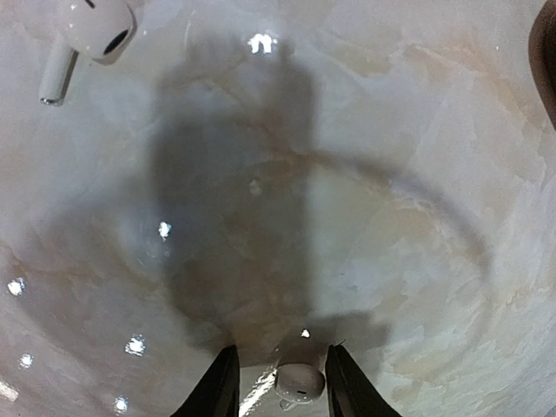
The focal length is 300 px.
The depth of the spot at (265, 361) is 0.10 m.
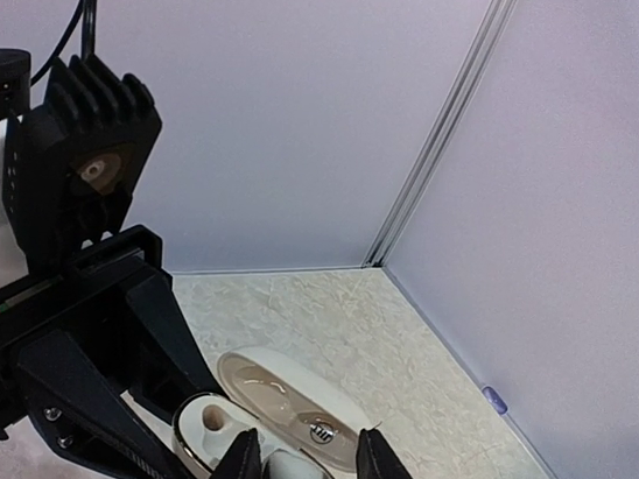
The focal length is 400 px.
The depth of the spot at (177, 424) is 0.10 m.
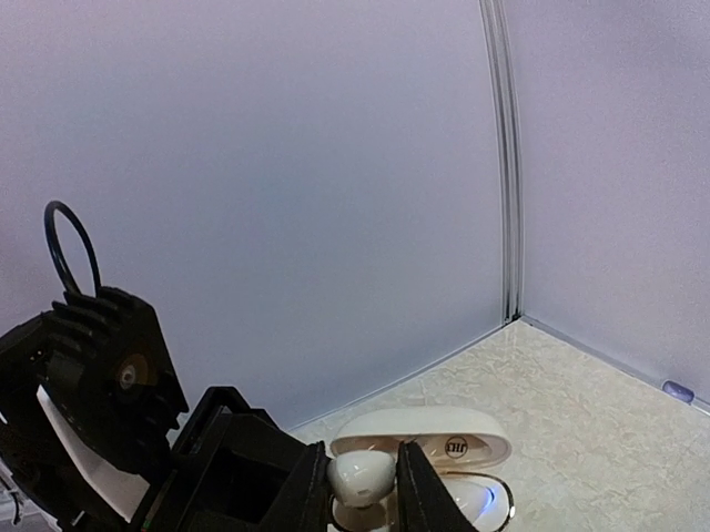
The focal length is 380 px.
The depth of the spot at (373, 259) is 0.58 m.
